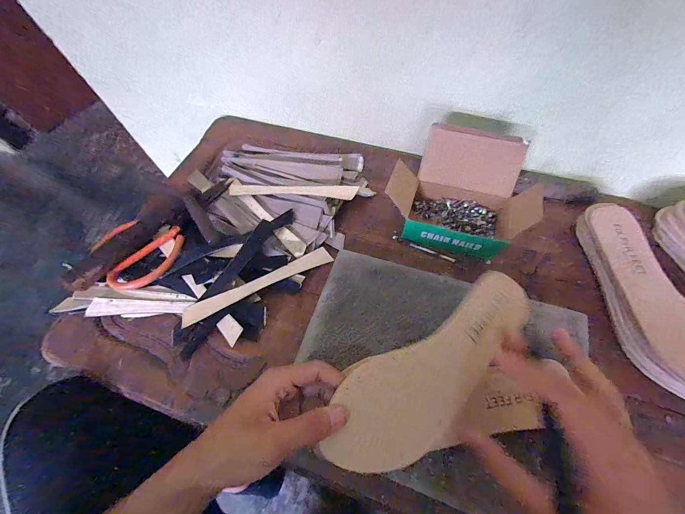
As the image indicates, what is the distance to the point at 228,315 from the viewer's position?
336 mm

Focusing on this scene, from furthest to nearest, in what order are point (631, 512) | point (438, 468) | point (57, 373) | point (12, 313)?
point (57, 373)
point (12, 313)
point (438, 468)
point (631, 512)

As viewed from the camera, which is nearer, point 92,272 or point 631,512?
point 631,512

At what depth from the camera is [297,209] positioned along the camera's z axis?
0.398m

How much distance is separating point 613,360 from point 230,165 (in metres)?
0.558

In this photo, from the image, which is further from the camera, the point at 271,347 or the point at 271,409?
the point at 271,347

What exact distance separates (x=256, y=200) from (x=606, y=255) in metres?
0.446

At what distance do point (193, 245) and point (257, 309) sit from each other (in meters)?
0.113

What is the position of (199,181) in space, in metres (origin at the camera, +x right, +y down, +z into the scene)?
(-0.225, -0.118, 0.454)

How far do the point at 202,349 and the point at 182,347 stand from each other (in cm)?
2.8

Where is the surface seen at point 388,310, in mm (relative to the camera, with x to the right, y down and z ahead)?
(53, 61, 333)

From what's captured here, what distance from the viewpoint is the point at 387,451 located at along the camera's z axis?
0.733ft

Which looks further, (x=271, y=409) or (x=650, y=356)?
(x=650, y=356)

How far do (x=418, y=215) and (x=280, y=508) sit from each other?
2.108ft

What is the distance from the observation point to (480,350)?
9.91 inches

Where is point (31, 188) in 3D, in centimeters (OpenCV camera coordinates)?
(-26.7, -5.9, 24.9)

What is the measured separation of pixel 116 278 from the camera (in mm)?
342

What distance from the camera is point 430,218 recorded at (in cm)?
39.9

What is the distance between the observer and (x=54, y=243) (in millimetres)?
306

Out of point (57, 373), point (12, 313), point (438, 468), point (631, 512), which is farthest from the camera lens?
point (57, 373)

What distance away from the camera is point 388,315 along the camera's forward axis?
0.330 meters

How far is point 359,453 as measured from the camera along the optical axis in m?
0.223

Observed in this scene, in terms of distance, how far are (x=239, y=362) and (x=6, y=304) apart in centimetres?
23.7
